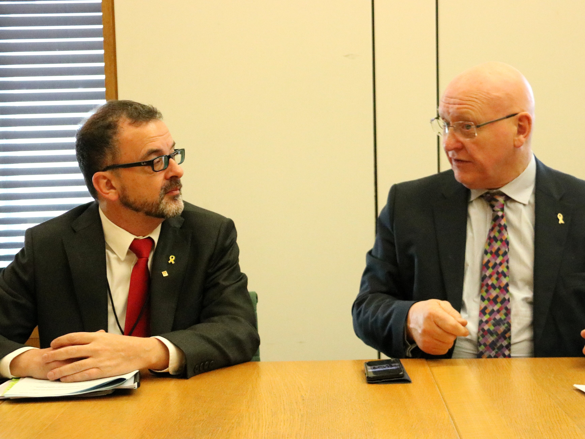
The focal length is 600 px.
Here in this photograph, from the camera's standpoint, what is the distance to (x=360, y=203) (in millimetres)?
3144

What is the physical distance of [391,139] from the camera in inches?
123

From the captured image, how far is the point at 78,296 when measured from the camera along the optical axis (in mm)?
1853

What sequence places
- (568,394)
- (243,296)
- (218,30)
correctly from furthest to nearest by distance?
(218,30), (243,296), (568,394)

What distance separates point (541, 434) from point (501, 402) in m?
0.18

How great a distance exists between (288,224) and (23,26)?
74.0 inches

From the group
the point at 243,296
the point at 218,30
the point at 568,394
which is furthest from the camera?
the point at 218,30

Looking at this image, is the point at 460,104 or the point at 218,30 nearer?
the point at 460,104

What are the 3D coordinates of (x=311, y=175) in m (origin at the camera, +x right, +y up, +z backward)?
(0.10, 0.23, -3.14)

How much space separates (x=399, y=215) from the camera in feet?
6.97

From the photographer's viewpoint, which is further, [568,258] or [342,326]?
[342,326]

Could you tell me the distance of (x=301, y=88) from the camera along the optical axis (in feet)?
10.2

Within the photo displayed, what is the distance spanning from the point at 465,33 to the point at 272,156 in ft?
3.82

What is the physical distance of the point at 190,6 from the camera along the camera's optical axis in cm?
310

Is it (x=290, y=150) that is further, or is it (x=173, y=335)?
(x=290, y=150)

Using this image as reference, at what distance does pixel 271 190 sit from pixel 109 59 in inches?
42.4

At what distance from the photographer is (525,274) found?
1975mm

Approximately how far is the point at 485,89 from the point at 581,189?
0.47m

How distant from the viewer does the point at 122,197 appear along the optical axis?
1.94 meters

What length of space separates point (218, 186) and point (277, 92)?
0.57 meters

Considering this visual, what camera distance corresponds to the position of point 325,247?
316 centimetres

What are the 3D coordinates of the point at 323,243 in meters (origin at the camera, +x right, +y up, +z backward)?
(0.16, -0.12, -3.16)

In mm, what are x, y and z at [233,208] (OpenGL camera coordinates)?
(-307, 59, -3161)
